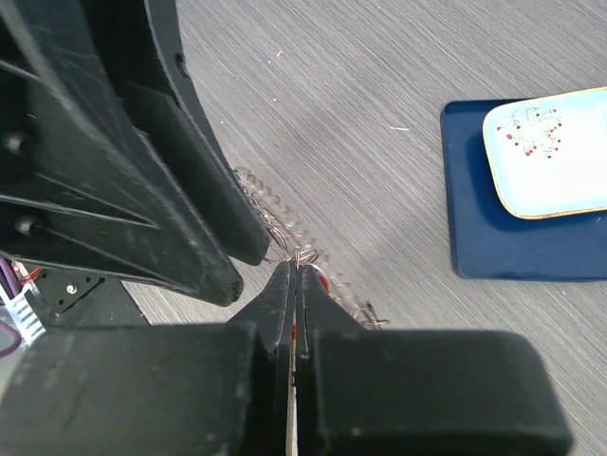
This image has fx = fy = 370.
The camera's distance to the spot at (310, 157) comes out to 17.5 inches.
The depth of the spot at (45, 159) is 4.5 inches.
Seen from the camera, the spot at (512, 319) lies at a depth of 15.2 inches.
When the spot at (492, 321) and the spot at (417, 81) are compared by camera distance, the farther is the spot at (417, 81).
